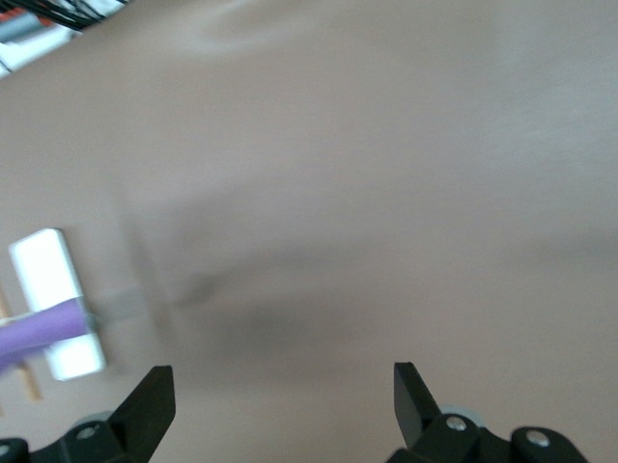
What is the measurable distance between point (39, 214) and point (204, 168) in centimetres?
32.9

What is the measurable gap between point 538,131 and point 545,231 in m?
0.103

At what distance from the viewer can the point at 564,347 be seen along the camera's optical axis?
0.394m

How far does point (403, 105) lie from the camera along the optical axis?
1.365ft

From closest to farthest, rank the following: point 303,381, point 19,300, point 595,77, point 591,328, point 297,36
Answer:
point 595,77, point 591,328, point 297,36, point 303,381, point 19,300

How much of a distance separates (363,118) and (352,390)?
33.3 cm

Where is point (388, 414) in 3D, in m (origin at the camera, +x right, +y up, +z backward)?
(0.095, -0.224, -0.458)

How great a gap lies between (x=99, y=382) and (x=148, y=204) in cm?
31.7

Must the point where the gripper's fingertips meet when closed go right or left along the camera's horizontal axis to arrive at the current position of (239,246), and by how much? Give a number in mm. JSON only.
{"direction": "left", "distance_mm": 84}

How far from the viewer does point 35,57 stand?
578mm

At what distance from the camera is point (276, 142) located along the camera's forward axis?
1.531 feet

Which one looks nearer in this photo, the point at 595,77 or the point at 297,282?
the point at 595,77

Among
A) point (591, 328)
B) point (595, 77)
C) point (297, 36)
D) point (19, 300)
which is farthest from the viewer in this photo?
point (19, 300)

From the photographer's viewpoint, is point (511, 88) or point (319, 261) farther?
point (319, 261)

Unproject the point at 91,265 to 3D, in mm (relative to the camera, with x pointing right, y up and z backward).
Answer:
(-348, -52, -586)

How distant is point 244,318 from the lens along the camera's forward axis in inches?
20.02

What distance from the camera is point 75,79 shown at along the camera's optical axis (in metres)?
0.556

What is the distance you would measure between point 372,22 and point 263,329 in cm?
39.8

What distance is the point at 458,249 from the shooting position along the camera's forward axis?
0.415 m

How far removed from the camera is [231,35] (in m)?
0.470

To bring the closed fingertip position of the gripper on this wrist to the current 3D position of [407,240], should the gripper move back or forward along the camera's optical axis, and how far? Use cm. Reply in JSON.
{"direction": "forward", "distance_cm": 26.7}

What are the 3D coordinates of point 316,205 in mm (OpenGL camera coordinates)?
(6, 33, -459)

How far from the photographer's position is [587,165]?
0.369 meters

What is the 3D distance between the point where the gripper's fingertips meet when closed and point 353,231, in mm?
298

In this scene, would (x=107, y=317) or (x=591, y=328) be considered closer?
(x=591, y=328)

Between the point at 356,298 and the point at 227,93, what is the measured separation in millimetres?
309

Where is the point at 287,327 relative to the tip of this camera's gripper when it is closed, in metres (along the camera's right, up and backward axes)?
(-0.021, -0.064, -0.326)
